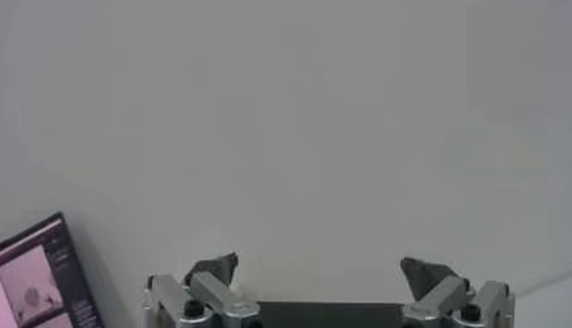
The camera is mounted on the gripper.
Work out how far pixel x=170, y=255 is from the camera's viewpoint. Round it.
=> Around 77 centimetres
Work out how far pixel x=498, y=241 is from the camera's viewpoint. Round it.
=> Around 64 centimetres
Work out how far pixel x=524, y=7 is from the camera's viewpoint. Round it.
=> Around 58 centimetres
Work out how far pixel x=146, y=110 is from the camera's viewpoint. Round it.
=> Around 74 centimetres
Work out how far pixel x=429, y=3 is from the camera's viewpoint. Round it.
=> Around 61 centimetres
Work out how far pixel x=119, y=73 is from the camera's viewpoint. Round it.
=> Around 73 centimetres
